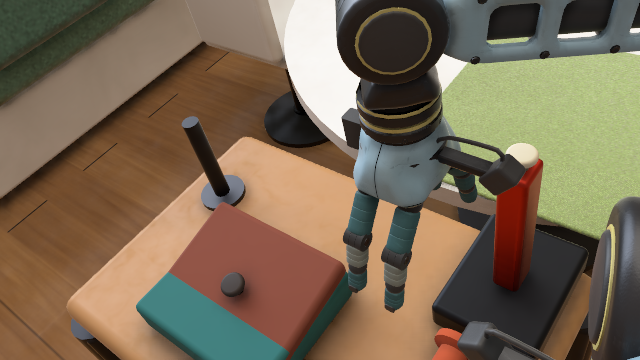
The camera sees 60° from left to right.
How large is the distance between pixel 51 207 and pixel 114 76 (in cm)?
59.5

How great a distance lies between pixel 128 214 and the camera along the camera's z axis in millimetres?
2047

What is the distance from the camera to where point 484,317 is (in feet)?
1.985

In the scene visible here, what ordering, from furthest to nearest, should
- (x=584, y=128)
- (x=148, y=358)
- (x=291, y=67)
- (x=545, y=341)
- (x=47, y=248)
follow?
1. (x=47, y=248)
2. (x=291, y=67)
3. (x=584, y=128)
4. (x=148, y=358)
5. (x=545, y=341)

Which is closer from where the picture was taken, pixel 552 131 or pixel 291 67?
pixel 552 131

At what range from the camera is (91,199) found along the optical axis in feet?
7.031

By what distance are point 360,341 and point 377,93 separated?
0.389 meters

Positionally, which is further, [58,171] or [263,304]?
[58,171]

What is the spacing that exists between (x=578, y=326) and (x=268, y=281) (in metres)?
0.359

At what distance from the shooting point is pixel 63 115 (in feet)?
7.263

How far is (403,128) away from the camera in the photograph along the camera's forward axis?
1.234ft

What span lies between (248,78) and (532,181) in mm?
2119

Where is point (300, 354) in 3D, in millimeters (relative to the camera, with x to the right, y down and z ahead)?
(-22, 200, 640)

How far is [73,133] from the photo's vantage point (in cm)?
227.5

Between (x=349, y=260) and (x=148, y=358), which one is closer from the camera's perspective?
(x=349, y=260)

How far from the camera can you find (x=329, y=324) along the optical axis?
680 millimetres

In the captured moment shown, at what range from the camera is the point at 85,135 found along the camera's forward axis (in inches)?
96.09

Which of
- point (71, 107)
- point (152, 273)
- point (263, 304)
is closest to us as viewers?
point (263, 304)

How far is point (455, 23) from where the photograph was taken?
319mm

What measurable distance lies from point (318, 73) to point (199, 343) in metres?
0.664

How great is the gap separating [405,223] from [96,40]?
6.972 feet

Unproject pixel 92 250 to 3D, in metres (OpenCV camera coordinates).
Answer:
(-0.797, 0.247, 1.957)

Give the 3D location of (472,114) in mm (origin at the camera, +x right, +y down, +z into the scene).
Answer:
(263, -113, 963)
